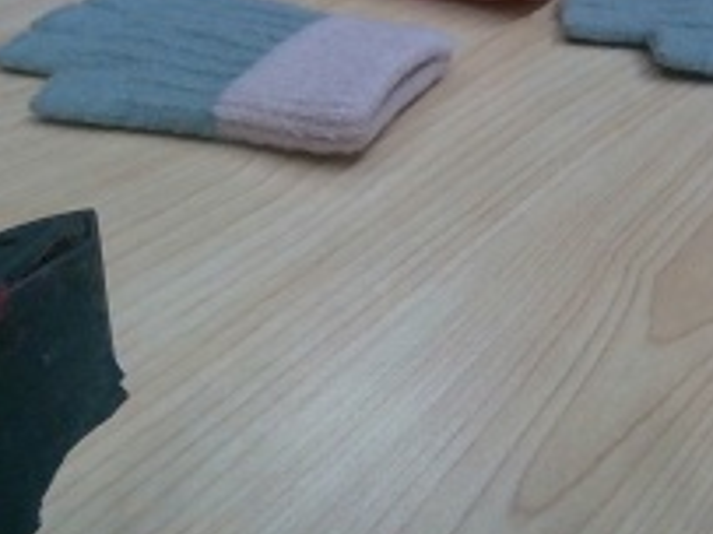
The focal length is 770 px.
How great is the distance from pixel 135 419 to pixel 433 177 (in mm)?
113

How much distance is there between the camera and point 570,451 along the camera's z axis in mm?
154

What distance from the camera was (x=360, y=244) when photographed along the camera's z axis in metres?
0.206

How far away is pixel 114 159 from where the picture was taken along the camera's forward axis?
0.786 feet

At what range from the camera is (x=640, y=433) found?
0.157m

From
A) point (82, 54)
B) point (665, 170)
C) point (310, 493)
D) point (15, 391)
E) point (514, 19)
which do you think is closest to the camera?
point (15, 391)

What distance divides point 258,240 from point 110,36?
129mm

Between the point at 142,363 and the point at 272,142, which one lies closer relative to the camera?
the point at 142,363

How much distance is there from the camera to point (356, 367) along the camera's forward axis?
0.567ft

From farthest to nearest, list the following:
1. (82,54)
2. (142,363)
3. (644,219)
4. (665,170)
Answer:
1. (82,54)
2. (665,170)
3. (644,219)
4. (142,363)

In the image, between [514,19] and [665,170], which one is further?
[514,19]

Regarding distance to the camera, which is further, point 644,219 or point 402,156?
point 402,156

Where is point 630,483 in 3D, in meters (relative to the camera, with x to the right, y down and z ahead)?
(0.054, 0.042, 0.148)

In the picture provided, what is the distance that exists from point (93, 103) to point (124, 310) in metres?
0.096

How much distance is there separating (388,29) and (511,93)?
0.050 metres

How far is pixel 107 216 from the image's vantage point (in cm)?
21.7

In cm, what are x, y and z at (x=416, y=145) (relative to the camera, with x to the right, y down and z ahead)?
(2.0, -3.9, 24.5)

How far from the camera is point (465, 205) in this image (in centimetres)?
21.9

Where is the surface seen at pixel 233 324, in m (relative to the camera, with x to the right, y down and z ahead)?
(-0.029, 0.013, 0.184)

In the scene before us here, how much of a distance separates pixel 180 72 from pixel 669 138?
16.7cm

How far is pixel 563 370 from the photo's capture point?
0.561 ft

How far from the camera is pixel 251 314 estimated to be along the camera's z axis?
0.186m

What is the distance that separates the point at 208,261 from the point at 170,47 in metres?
0.112
